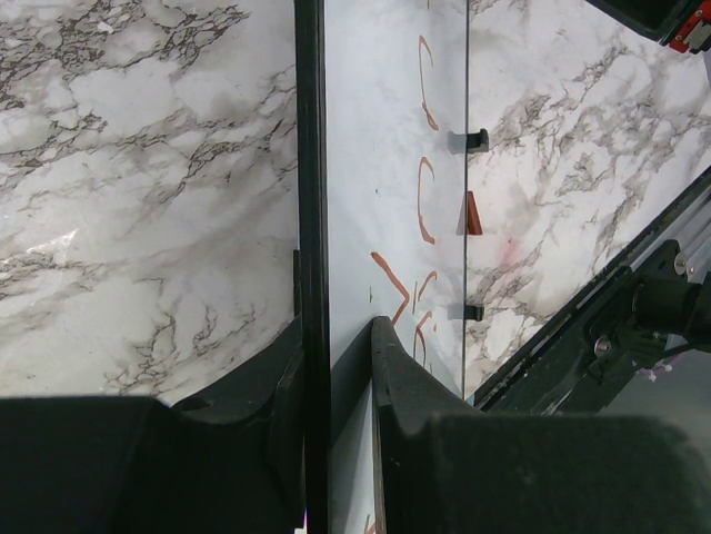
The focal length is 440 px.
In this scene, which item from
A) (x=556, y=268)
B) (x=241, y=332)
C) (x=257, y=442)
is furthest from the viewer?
(x=556, y=268)

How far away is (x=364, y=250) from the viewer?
5.44 inches

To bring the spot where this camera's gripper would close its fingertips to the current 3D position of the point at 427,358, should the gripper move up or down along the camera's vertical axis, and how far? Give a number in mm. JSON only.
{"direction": "down", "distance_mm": 27}

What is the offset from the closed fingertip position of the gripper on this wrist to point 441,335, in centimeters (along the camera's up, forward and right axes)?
(-2.0, 11.9, 5.8)

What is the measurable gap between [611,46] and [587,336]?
1.075 feet

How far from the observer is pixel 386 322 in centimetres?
13.7

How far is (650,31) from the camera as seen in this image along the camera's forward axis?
189mm

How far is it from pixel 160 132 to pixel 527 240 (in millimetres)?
348

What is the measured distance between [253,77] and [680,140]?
553 mm

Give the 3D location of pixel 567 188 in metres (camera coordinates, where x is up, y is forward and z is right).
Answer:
(0.090, 0.466, 0.225)

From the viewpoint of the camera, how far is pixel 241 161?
0.999 feet

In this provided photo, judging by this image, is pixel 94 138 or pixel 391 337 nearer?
pixel 391 337

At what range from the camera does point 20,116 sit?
247 mm

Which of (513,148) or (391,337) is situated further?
(513,148)

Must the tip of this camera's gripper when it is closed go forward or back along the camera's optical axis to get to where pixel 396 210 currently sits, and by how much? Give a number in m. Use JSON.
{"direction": "forward", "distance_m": 0.022}

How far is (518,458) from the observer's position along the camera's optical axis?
32mm

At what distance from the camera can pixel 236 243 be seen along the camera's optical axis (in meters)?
0.307

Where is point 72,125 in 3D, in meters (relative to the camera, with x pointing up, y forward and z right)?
(0.088, 0.259, -0.172)

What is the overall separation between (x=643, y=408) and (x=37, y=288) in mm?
661

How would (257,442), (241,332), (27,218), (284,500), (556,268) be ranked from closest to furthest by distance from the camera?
(257,442) < (284,500) < (27,218) < (241,332) < (556,268)

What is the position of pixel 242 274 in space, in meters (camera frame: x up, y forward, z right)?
(-0.001, 0.311, -0.083)

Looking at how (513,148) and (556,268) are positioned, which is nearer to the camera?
(513,148)

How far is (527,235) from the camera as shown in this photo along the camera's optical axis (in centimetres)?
44.3

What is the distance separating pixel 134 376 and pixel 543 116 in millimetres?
435

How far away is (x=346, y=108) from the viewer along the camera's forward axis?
0.399 feet

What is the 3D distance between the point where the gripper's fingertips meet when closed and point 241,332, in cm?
18.4

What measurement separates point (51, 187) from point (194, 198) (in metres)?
0.081
